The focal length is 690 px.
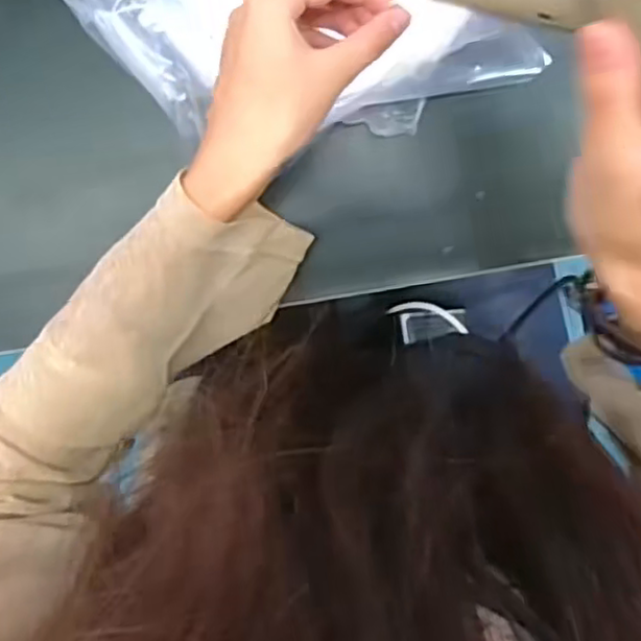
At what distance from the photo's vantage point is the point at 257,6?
11.72 inches

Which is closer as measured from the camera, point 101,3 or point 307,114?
point 307,114

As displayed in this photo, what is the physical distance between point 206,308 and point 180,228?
6.7 centimetres

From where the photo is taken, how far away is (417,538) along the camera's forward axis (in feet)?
0.958

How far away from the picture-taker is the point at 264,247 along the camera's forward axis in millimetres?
370

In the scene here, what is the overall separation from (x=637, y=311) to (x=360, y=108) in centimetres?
19.0

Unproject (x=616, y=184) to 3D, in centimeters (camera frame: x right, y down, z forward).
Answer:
(11.1, -5.3, 26.2)

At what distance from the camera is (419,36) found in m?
0.407

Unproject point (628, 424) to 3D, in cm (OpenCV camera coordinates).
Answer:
(15.6, 4.7, 38.9)

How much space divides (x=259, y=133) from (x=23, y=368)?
17.4 cm

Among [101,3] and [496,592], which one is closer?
[496,592]

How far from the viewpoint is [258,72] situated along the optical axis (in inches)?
11.77

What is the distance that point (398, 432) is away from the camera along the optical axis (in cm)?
33.4

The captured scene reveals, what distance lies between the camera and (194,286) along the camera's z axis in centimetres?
34.4

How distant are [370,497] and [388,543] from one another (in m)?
0.020

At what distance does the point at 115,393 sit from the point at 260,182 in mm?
131

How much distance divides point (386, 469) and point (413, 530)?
0.091 ft

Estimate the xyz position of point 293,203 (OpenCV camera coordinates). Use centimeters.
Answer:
(-1.8, -7.6, 43.2)

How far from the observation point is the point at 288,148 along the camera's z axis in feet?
1.006

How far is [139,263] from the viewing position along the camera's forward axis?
1.066 ft

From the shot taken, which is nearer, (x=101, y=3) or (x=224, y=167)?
(x=224, y=167)
